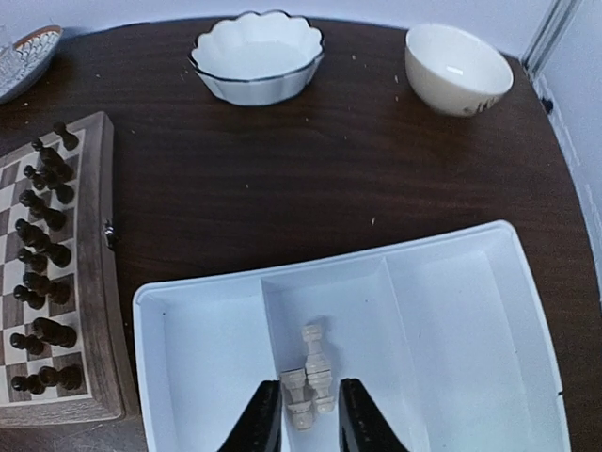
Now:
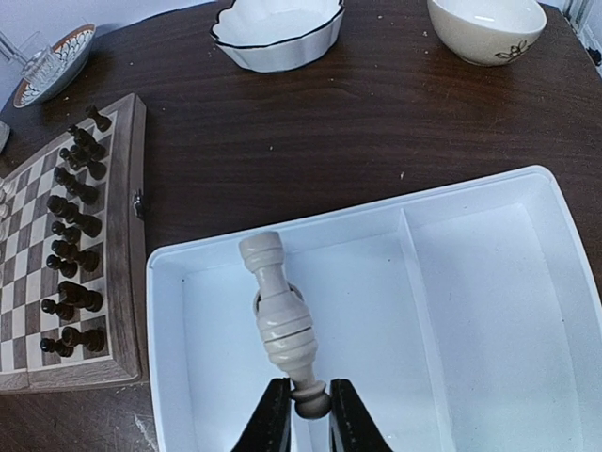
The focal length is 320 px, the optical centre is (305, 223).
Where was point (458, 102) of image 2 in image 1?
[425, 150]
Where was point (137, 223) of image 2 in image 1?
[109, 255]
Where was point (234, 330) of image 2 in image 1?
[217, 368]
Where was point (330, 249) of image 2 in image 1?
[308, 290]
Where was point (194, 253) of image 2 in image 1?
[178, 294]
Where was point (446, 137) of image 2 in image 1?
[413, 184]
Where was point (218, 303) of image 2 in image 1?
[199, 341]
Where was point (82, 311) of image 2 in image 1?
[54, 347]
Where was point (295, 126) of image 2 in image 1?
[271, 165]
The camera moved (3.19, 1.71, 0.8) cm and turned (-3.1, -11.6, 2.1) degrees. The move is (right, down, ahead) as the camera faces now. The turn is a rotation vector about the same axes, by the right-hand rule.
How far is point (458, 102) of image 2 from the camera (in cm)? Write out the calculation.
Match in image 1: (425, 150)
Lens distortion: too large to triangulate
Depth by eye ≈ 24.3 cm
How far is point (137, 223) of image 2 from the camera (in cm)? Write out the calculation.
Match in image 1: (109, 255)
Lens distortion: too large to triangulate
Depth by eye ≈ 24.3 cm
